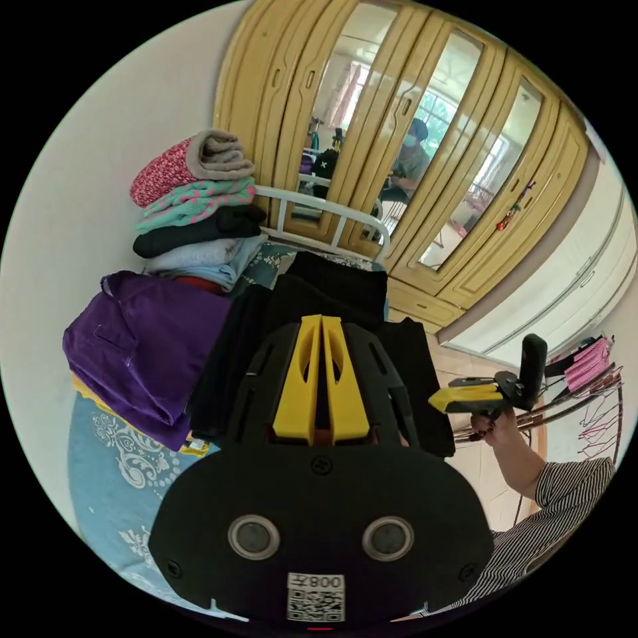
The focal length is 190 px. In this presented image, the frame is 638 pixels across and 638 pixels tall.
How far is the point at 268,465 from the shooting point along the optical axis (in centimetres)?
4.6

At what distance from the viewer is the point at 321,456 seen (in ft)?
0.163

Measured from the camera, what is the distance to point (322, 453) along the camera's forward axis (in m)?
0.050

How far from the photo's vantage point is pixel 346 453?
50mm

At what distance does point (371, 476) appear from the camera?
0.142 ft

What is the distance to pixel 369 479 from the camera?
1.68 inches

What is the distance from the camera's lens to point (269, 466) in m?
0.046

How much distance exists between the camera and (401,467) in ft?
0.146

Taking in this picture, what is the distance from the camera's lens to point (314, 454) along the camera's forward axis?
0.164 feet
